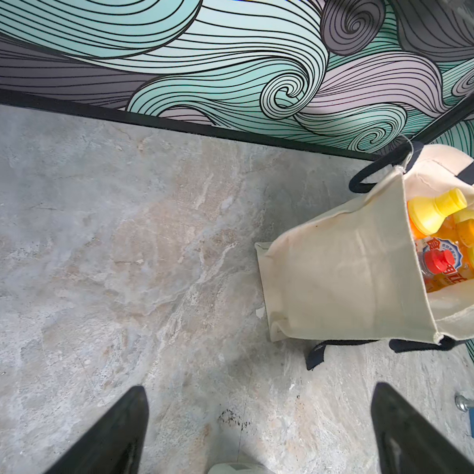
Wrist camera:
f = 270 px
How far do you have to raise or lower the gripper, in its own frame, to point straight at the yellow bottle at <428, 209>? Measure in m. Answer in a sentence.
In the tool frame, the vertical correction needed to align with the yellow bottle at <428, 209> is 0.040 m down.
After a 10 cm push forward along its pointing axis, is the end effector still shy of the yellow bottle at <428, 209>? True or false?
true
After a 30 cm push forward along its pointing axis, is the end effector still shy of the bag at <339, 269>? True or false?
false
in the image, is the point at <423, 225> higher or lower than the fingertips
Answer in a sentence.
The point at <423, 225> is higher in the image.
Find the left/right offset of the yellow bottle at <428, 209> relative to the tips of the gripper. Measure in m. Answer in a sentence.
Seen from the wrist camera, the yellow bottle at <428, 209> is offset from the fingertips by 0.234 m right.
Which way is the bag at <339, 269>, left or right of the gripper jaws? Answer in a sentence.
To center on the bag at <339, 269>, the arm must translate right.
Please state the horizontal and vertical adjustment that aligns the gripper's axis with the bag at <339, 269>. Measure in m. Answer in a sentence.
Aligning the claw with the bag at <339, 269> in the end effector's frame takes 0.090 m right and 0.071 m down.
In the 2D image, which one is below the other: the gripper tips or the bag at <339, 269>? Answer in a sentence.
In the 2D image, the gripper tips are below the bag at <339, 269>.
